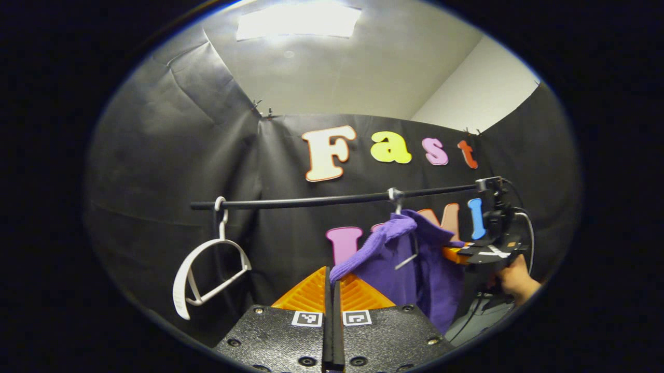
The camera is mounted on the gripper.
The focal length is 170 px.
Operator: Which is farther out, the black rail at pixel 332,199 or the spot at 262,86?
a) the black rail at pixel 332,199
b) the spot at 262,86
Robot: b
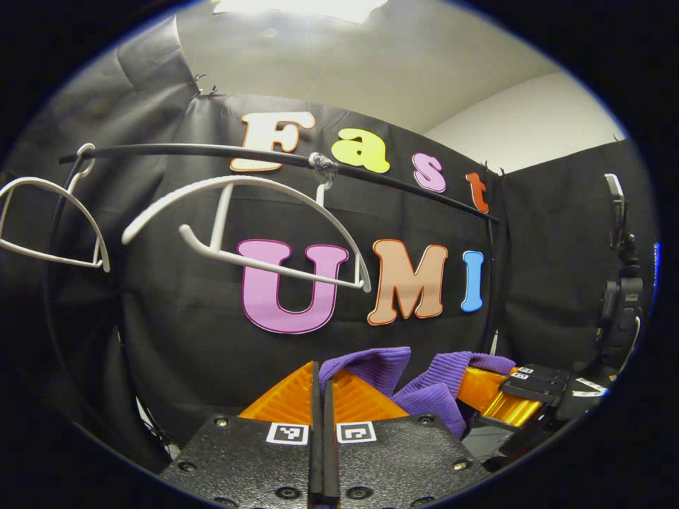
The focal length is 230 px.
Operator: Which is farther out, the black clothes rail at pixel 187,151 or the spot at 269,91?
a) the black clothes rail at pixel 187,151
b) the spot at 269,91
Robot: b
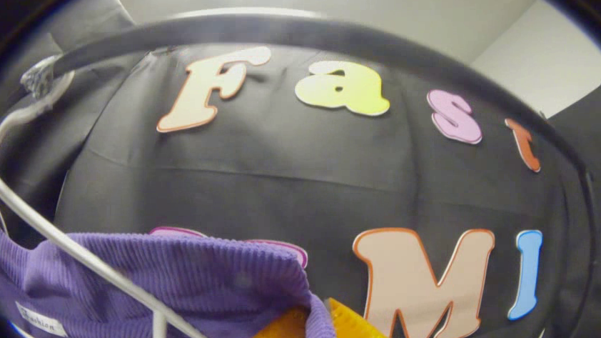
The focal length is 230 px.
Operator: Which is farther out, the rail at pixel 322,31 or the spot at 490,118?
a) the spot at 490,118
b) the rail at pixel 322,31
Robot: b
